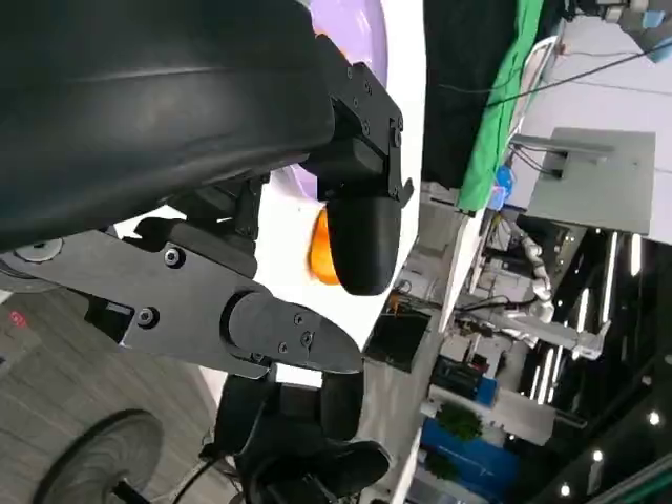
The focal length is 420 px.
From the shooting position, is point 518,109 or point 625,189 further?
point 625,189

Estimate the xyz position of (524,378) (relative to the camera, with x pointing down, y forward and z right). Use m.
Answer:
(1.480, 4.850, 2.155)

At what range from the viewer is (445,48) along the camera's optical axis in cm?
82.9

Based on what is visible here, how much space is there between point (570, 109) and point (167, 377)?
7.034 feet

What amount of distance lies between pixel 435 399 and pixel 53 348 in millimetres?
4756

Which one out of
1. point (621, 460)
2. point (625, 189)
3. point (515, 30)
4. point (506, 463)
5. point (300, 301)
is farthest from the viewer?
point (506, 463)

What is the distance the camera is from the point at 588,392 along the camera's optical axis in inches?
180.49

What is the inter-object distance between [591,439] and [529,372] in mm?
886

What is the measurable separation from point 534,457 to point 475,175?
15.712 feet

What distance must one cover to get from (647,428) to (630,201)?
343.7cm

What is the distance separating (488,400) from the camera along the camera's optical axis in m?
4.761

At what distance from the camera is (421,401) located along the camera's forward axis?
526.7cm

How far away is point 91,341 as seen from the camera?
99.1 centimetres

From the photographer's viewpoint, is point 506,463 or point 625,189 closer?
point 625,189

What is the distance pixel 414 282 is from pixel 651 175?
1.473 m

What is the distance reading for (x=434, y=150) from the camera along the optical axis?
3.319 ft

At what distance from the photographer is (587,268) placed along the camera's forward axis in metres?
4.794

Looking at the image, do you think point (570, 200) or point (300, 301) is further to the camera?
point (570, 200)

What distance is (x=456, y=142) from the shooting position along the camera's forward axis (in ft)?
3.190

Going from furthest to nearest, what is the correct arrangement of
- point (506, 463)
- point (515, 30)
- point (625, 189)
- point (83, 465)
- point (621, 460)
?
point (506, 463), point (621, 460), point (625, 189), point (83, 465), point (515, 30)

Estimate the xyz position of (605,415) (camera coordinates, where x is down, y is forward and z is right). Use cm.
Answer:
(164.8, 414.7, 267.4)

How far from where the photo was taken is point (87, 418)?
3.412 feet

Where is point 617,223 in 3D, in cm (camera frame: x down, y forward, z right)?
(-9.4, 126.3, 85.1)
